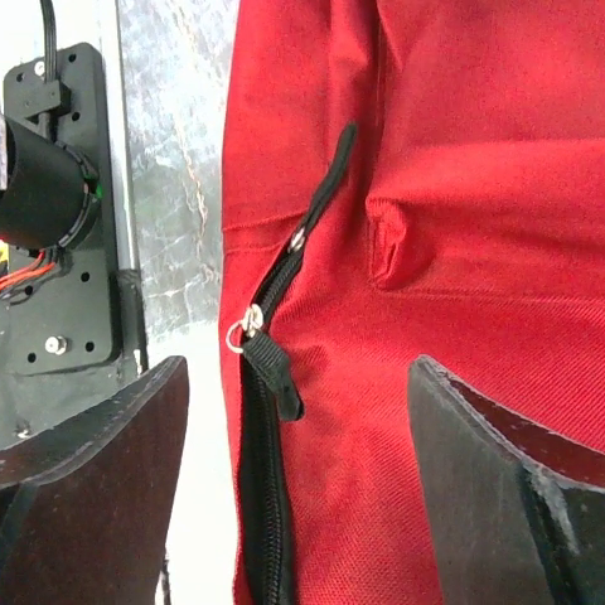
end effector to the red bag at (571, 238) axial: 4.5 centimetres.
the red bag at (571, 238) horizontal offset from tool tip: 8.8 centimetres right.
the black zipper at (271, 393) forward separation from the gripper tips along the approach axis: 1.5 centimetres.
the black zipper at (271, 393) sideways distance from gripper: 1.0 centimetres left.
